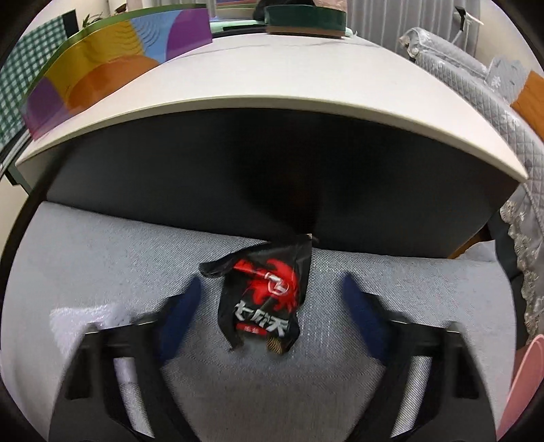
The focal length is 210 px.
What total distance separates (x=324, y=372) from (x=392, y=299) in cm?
6.4

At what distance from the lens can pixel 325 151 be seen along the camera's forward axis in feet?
0.257

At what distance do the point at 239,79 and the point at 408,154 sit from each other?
8.2cm

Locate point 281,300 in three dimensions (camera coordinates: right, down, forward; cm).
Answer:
(0.5, 4.0, 10.3)

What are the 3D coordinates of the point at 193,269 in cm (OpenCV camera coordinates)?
(-5.3, 3.1, 13.1)

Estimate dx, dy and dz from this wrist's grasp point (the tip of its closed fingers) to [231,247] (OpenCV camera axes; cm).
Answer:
(-2.9, -2.0, 1.0)

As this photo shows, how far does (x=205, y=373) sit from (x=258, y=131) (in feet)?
0.427

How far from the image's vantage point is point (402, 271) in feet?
0.403

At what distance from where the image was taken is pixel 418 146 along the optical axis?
64 millimetres

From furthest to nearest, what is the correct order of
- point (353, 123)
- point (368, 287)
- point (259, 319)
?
point (368, 287) → point (259, 319) → point (353, 123)

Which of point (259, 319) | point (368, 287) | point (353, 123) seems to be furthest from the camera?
point (368, 287)

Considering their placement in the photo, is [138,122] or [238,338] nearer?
[138,122]

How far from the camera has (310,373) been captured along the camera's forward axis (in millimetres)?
94

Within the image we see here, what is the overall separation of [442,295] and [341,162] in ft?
0.422

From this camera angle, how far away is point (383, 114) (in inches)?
2.43

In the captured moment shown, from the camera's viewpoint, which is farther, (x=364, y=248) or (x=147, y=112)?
(x=364, y=248)

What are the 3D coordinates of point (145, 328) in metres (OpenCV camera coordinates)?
(-0.051, 0.042, 0.064)

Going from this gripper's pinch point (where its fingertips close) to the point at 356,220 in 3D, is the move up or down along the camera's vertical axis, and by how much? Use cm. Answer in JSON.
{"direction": "up", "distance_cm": 3.8}

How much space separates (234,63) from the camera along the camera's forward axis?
0.105 metres

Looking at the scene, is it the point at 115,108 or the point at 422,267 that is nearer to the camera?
the point at 115,108

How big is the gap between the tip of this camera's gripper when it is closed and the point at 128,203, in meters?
0.127

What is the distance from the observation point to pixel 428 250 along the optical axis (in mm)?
119

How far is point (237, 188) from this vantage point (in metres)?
0.106

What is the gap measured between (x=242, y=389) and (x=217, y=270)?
2.83 inches

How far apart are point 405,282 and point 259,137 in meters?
0.129

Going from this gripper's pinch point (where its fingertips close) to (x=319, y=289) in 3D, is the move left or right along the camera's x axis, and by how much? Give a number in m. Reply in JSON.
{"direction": "right", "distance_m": 0.028}

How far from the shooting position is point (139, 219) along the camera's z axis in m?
0.155
